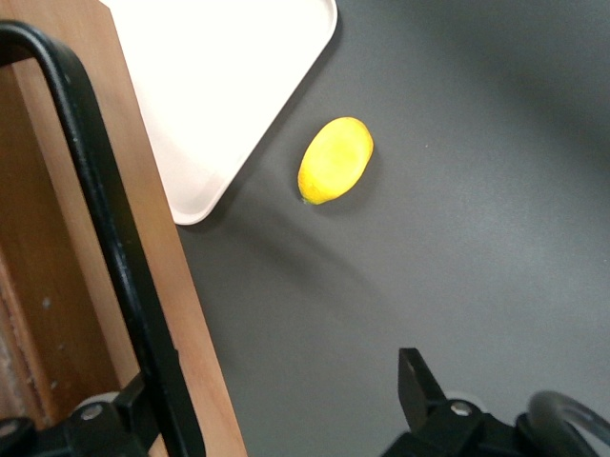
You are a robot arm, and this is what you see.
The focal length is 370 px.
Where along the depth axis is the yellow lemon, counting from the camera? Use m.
0.320 meters
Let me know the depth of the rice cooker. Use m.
I'd need a view that shows the rice cooker, and this one doesn't.
